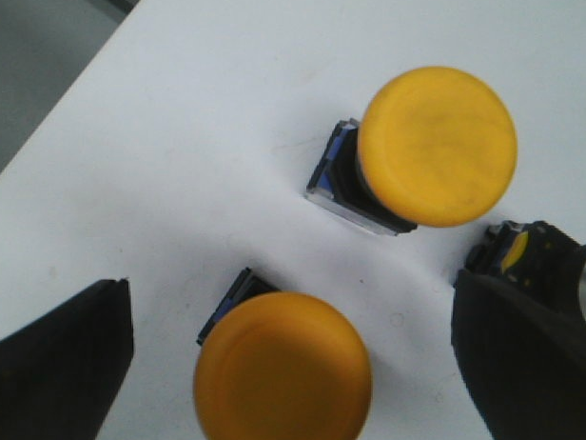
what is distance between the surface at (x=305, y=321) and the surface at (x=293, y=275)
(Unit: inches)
3.0 in
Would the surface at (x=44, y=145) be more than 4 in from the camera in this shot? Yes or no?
yes
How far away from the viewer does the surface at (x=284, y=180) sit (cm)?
17.9 cm
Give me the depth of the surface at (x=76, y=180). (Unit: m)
0.169 m
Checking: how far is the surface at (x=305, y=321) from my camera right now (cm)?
10.1 cm
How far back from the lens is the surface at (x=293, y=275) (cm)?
17.7 cm
